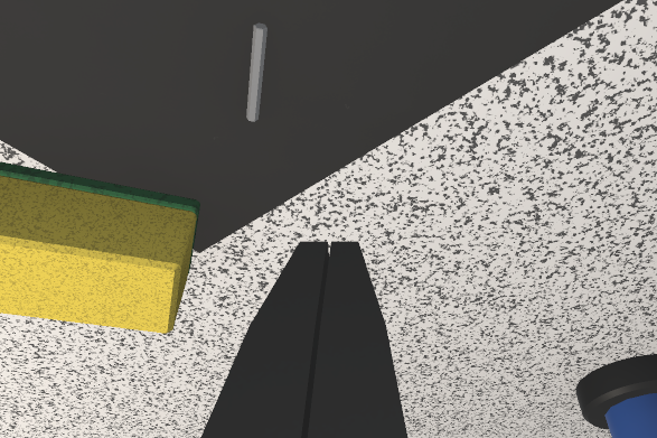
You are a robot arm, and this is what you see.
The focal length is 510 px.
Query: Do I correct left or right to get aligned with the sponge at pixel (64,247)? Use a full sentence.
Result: Relative to the end effector, the sponge at pixel (64,247) falls on the left.
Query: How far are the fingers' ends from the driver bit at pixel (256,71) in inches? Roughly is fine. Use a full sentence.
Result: From the end effector fingertips to the driver bit at pixel (256,71) it is 3 inches.
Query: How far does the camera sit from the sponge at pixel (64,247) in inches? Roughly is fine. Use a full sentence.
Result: Measured from the camera, the sponge at pixel (64,247) is 7 inches away.
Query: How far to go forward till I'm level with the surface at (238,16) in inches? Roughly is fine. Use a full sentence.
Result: The remaining forward travel before the fingers are even with the surface at (238,16) is 3 inches.
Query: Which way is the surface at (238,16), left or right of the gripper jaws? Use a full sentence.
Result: The side of the gripper that the surface at (238,16) is on is the left.
